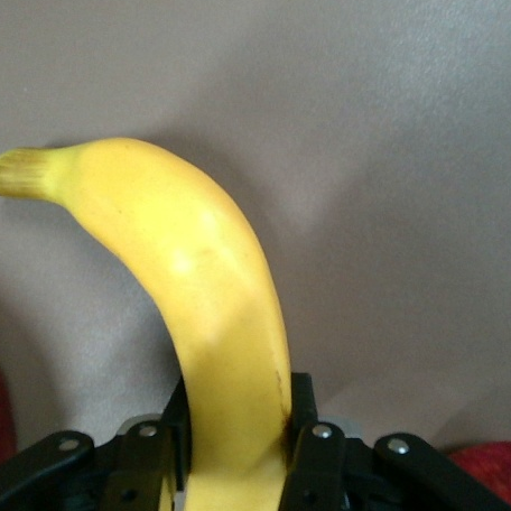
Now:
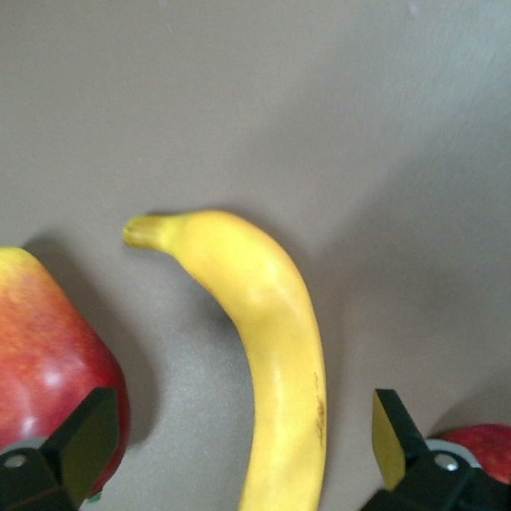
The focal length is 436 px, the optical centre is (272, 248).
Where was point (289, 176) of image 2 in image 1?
[236, 92]
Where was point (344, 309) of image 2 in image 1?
[316, 278]
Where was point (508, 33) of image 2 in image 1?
out of view
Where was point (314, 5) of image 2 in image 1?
out of view
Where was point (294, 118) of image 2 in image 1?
[240, 8]
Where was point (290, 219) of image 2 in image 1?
[239, 153]
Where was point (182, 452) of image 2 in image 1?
hidden
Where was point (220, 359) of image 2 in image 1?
[147, 352]
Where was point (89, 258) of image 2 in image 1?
out of view
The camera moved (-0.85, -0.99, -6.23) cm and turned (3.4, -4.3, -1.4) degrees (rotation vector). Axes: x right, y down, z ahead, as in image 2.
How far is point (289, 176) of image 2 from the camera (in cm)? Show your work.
Same point in image 1: (236, 92)
Lens distortion: small
Without the rotation = (236, 92) rotated by (-3.4, 4.3, 1.4) degrees = (273, 121)
Disparity in y = 121 - 176 = -55 px
Pixels from centre = 121 - 248 = -127 px
Depth = (focal length * move down - pixels from centre * move ahead) / disparity = (436 * (-0.99) - (-127) * (-6.23)) / (-55) = (-431.64 - 791.21) / (-55) = -1222.85 / (-55) = 22.2 cm
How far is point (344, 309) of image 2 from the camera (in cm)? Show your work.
Same point in image 1: (316, 278)
Lens distortion: small
Without the rotation = (316, 278) rotated by (-3.4, 4.3, 1.4) degrees = (349, 306)
Disparity in x = 349 - 344 = 5 px, too small to triangulate
Depth: about 21.9 cm
